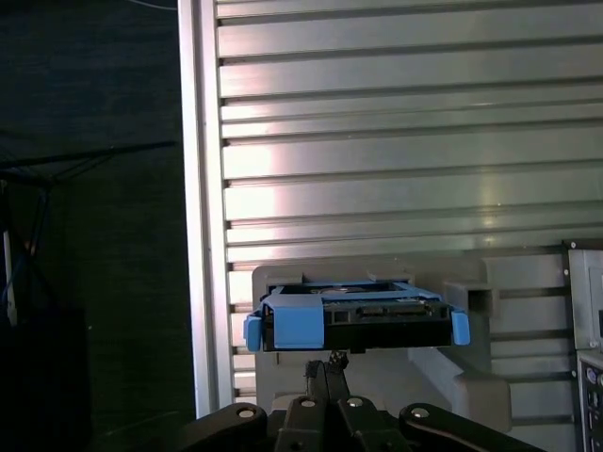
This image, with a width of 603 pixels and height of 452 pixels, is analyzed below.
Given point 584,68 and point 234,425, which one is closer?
point 234,425

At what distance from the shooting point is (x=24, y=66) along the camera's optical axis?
1.187 meters

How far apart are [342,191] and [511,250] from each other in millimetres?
169

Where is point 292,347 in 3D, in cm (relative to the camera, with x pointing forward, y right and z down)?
(19.2, -0.5, 6.1)

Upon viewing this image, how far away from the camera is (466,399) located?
0.668 ft

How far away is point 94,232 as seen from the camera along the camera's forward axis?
1159 mm

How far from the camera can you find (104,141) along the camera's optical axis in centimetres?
116.9

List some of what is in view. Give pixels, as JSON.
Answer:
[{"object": "flat silver disk", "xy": [359, 290]}]

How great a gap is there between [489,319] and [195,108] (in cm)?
34.2

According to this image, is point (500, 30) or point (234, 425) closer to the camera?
point (234, 425)

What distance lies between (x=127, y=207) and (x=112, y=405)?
610 mm

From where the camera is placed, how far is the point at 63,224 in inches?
45.78

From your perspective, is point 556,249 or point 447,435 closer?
point 447,435

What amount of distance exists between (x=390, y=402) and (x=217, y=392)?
0.533 ft

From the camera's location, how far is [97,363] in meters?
1.140

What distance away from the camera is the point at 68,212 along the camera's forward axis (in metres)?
1.164

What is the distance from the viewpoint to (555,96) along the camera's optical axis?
0.351m

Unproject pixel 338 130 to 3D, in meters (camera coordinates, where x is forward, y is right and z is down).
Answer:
(0.354, 0.035, -0.095)
